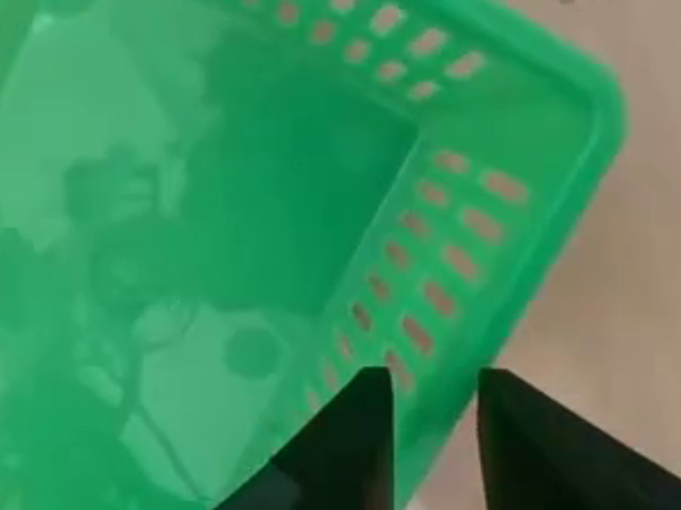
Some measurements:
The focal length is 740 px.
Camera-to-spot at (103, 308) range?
about 16.3 centimetres
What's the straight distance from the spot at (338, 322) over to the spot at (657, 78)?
about 8.4 centimetres
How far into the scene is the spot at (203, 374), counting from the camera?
about 16.5 centimetres
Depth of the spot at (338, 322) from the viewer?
about 16.0 centimetres
